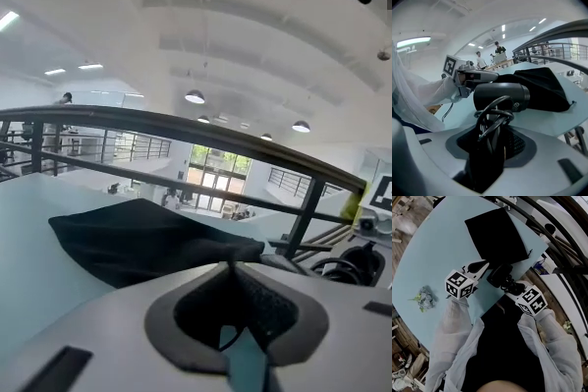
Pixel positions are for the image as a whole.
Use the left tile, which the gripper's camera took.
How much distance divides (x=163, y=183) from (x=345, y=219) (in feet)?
2.95

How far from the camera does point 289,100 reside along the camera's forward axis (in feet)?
11.41

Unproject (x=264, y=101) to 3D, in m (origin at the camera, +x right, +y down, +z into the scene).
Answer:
(2.140, -3.197, 4.071)

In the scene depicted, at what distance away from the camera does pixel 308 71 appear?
2165 mm

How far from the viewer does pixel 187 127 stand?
466 millimetres

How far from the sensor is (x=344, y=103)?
93.68 inches

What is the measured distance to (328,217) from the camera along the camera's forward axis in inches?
20.84

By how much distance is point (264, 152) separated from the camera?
46.6 centimetres

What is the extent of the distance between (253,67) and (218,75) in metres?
1.10

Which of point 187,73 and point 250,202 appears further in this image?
point 187,73

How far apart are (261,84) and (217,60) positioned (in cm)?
141.5

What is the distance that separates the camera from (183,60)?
3.33 meters

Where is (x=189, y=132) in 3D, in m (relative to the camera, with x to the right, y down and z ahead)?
(-0.028, -0.210, 0.471)

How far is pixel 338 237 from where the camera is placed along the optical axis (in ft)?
6.46

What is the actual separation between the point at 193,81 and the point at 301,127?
12.105 feet

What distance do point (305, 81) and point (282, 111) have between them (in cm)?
168.1

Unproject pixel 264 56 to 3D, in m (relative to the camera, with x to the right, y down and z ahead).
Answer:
(1.389, -3.267, 2.388)

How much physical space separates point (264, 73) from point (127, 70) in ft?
10.90

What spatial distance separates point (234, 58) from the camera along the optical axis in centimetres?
278.3

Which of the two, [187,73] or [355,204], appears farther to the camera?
[187,73]
